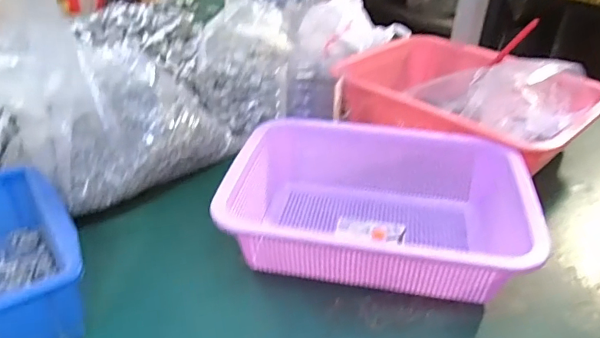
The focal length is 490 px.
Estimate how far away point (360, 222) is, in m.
0.430
